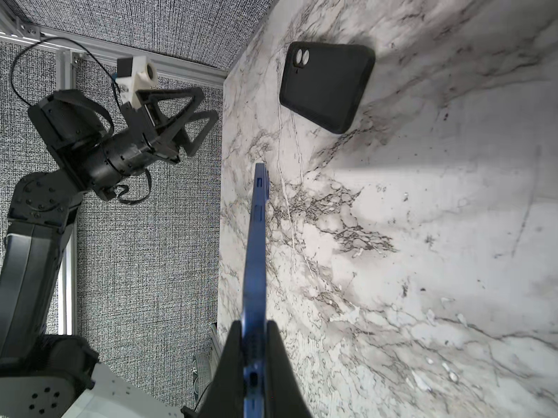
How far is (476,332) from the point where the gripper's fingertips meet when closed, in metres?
0.139

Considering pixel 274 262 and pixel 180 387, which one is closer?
pixel 274 262

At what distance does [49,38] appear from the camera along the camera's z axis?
0.468 meters

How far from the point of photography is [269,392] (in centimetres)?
6.5

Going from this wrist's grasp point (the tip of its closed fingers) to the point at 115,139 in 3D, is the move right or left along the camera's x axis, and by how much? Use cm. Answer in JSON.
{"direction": "left", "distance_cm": 21.2}

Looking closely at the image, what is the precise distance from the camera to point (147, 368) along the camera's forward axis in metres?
0.685

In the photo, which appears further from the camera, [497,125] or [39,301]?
[39,301]

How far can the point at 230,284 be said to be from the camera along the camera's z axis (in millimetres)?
587

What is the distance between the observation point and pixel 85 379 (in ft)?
1.036

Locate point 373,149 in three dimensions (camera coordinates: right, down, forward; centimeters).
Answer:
(8.2, -5.0, 21.3)

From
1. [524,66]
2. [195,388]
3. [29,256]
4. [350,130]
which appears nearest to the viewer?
[524,66]

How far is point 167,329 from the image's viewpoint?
0.699 meters

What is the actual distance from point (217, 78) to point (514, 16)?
2.227ft

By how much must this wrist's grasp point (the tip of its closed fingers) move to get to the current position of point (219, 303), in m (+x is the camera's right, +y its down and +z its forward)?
(-0.167, 0.210, 0.585)

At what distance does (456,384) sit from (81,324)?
0.800 m

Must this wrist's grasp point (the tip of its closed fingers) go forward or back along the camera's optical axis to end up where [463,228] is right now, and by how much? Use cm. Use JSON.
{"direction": "forward", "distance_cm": 6.1}

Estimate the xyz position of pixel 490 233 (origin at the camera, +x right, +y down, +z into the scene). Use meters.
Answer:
(0.119, 0.012, 0.145)

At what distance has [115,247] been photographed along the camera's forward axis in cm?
61.5

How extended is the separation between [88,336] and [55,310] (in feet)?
0.359

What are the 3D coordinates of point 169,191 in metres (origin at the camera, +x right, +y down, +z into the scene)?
(-0.328, -0.051, 0.668)

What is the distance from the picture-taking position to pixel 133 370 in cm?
66.7

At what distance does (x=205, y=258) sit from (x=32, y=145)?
1.697 ft

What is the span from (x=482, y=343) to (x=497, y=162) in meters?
0.098

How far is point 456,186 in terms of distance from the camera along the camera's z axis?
15.9cm

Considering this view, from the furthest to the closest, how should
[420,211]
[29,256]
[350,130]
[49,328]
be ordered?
[49,328], [29,256], [350,130], [420,211]

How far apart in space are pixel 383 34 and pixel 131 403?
552mm
